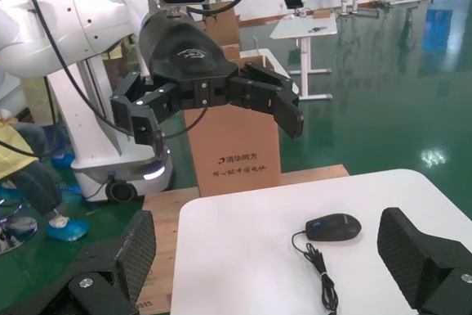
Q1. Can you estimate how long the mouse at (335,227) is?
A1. I'd guess 0.104 metres.

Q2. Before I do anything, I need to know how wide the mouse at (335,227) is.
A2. 0.051 metres wide.

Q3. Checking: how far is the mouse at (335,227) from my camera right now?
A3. The depth is 0.667 metres.

